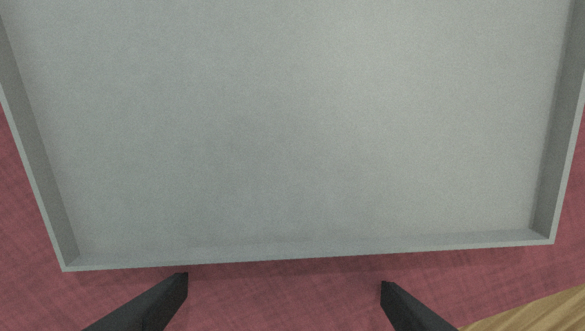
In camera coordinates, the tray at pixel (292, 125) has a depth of 112 millimeters.
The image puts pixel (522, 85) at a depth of 107 millimeters.
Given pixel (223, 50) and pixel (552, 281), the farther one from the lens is pixel (552, 281).
